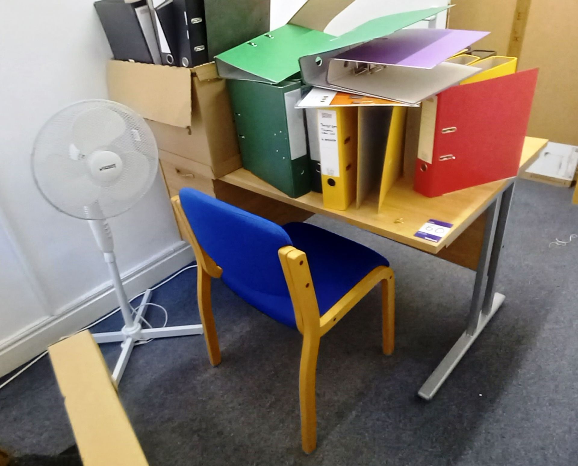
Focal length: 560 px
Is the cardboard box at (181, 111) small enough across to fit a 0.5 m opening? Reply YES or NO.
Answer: YES
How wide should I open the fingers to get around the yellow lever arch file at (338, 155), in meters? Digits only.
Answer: 0.09
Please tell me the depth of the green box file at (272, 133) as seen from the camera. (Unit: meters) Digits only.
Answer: 1.51
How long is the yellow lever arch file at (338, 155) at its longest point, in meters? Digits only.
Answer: 0.25
